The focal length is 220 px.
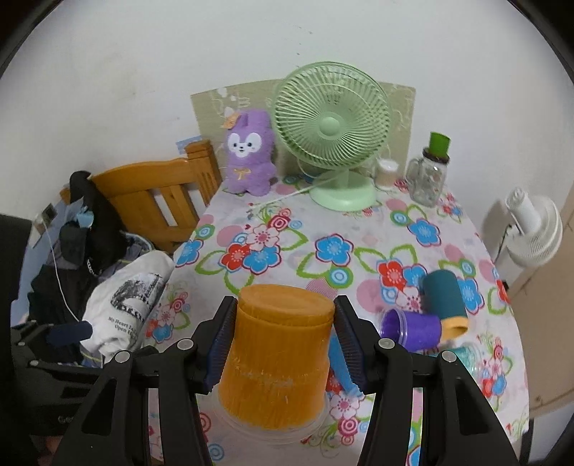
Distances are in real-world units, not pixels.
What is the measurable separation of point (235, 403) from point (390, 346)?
0.08 metres

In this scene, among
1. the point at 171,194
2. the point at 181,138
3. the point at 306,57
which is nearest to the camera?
the point at 306,57

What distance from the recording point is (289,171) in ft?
2.07

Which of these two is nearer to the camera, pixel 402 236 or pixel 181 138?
pixel 402 236

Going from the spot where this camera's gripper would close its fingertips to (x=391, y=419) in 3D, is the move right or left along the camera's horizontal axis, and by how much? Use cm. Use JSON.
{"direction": "right", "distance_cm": 2.7}

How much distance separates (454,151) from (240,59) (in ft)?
2.16

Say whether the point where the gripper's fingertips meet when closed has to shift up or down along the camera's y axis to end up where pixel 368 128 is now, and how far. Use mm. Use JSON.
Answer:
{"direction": "up", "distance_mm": 231}

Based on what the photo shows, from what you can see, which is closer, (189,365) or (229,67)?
(189,365)

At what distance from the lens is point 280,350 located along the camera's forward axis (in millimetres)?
90

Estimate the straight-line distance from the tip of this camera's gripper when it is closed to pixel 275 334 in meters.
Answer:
0.04

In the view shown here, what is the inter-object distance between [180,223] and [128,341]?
506 mm

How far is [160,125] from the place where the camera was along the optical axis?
535mm

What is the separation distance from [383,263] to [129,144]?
850 millimetres

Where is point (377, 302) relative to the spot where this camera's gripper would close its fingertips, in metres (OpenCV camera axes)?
(0.150, 0.056, 0.203)

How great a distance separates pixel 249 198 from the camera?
0.57m

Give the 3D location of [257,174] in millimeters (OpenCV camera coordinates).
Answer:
(-70, -178, 529)

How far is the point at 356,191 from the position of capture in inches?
20.22

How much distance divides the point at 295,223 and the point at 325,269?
5.48 inches

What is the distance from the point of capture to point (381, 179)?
1.744ft

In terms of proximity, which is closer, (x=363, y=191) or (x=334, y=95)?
(x=334, y=95)

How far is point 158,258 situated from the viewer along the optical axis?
0.64m

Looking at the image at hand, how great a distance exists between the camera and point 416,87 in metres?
0.39

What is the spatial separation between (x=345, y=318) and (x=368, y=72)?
0.57 m

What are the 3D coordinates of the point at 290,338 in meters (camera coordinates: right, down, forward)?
(0.002, 0.041, 0.090)

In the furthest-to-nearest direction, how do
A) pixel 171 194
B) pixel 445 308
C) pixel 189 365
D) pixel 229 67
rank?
1. pixel 171 194
2. pixel 229 67
3. pixel 445 308
4. pixel 189 365

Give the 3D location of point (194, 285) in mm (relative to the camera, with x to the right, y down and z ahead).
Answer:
(-173, 76, 392)

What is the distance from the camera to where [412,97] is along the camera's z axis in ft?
1.34
